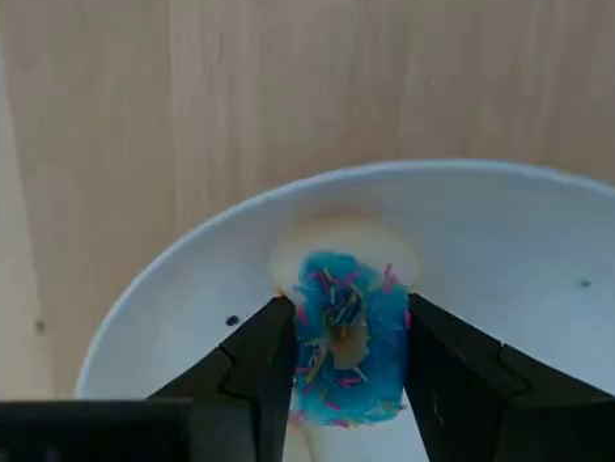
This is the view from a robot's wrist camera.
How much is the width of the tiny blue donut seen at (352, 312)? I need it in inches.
Around 0.9in across.
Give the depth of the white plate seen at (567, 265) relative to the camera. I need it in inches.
It's about 3.9in away.
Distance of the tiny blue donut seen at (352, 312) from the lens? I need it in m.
0.094m from the camera.
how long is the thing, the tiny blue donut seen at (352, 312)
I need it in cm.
Roughly 4.0cm.
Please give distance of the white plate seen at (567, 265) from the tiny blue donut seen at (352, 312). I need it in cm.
Looks like 5.3cm.
